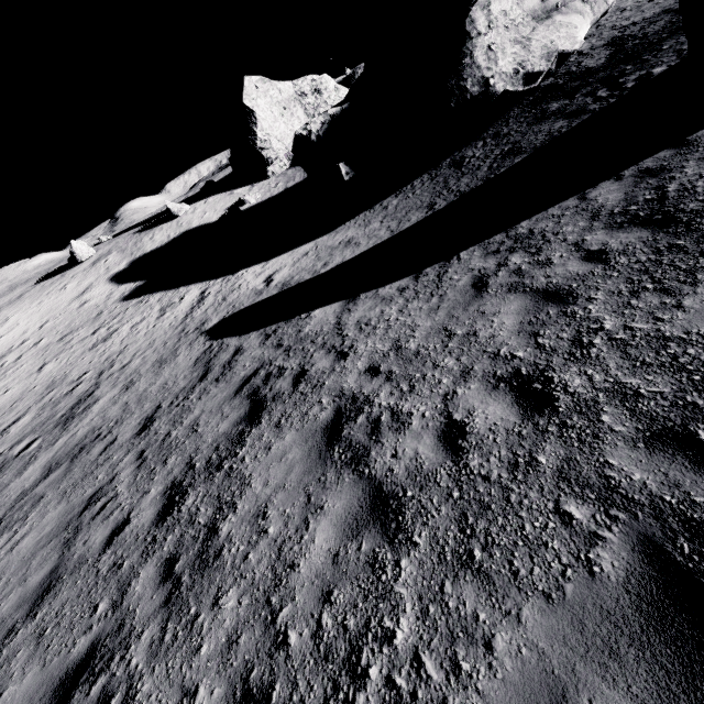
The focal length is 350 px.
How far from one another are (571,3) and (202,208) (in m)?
29.1

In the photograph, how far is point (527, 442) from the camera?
362cm

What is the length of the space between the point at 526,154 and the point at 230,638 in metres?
14.7

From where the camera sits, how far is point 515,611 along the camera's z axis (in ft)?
8.34

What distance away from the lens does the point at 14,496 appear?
9.12 m

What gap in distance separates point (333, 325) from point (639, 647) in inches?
306

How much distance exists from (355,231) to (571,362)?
13.8 meters

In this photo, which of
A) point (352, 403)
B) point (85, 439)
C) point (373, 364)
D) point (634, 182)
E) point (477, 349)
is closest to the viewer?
point (477, 349)

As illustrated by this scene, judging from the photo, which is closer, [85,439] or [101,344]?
[85,439]

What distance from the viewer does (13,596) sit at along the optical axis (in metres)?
5.79

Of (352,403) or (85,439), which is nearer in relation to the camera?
(352,403)

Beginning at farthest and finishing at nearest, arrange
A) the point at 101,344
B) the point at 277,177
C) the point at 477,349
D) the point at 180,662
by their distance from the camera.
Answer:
the point at 277,177, the point at 101,344, the point at 477,349, the point at 180,662

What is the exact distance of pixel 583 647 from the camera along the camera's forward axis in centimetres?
221

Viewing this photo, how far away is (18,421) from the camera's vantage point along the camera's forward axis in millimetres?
13828

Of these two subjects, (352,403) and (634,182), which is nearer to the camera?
(352,403)

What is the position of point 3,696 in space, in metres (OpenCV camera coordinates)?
(-4.13, 4.09, 4.18)

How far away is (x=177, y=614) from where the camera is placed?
13.1ft

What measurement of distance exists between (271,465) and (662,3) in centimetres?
2677

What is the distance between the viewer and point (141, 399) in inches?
433

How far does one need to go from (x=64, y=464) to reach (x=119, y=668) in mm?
7695

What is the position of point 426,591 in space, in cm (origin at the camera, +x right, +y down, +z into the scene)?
(63, 202, 296)

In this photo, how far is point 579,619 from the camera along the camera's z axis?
2.33 meters

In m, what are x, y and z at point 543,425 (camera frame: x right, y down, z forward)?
(2.01, 0.77, 3.69)
